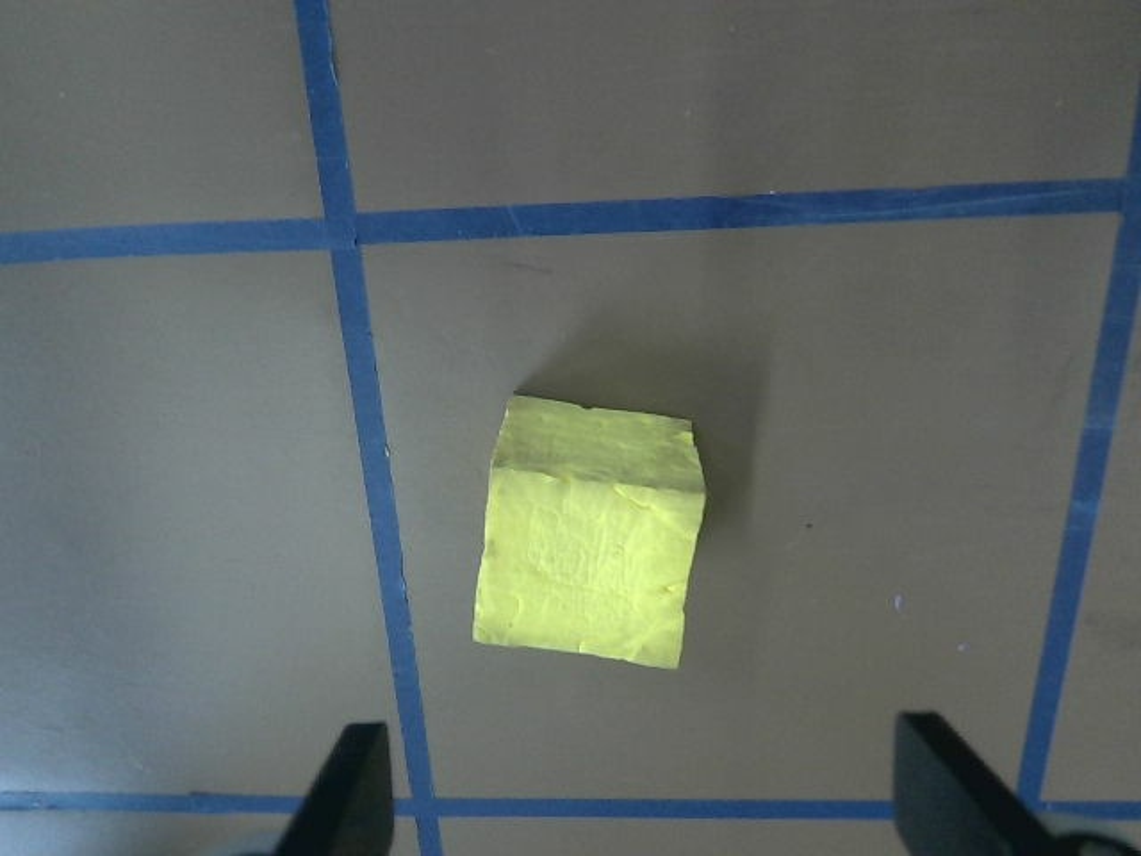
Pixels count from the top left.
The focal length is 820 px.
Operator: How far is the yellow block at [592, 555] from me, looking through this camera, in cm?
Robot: About 23.4 centimeters.
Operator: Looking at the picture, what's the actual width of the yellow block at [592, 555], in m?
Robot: Something like 0.059 meters.
